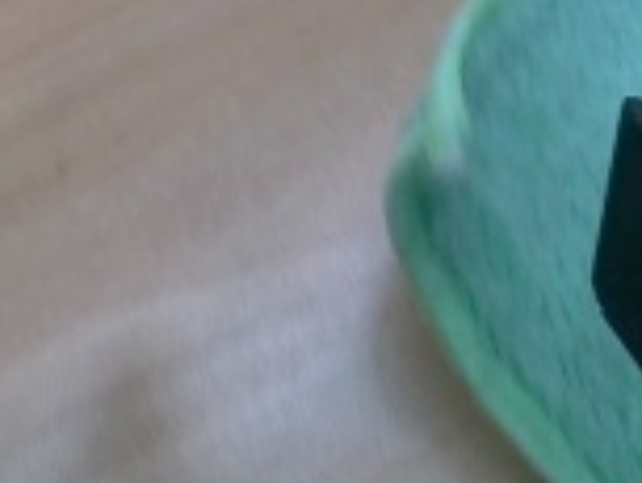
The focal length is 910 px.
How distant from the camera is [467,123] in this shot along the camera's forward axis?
0.150m

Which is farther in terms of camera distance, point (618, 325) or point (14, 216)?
point (14, 216)

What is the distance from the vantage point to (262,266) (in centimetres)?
14.3

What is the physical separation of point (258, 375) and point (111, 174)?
0.042 meters

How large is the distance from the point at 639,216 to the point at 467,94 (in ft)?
0.186

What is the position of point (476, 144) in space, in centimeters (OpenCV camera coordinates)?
(2.4, -1.6, 14.9)

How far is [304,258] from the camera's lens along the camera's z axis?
0.471ft

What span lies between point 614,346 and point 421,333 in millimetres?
27

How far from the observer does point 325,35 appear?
0.515ft

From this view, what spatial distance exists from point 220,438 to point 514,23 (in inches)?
3.30

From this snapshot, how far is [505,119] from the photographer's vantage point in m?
0.150

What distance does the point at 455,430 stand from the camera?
0.134 meters

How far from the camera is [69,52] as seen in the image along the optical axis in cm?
15.8

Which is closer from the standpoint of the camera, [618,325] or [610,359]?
[618,325]

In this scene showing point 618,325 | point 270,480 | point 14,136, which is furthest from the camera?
point 14,136

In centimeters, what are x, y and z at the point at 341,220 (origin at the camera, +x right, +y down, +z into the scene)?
(0.3, -0.4, 14.5)

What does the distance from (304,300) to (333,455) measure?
23 millimetres

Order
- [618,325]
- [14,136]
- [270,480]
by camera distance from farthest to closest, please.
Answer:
[14,136], [270,480], [618,325]

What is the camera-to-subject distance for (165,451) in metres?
0.134

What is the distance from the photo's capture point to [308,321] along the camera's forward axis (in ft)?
0.460

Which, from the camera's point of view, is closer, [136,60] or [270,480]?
[270,480]

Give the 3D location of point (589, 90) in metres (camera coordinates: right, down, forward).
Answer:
(0.043, -0.025, 0.151)

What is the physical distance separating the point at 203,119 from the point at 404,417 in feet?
0.191
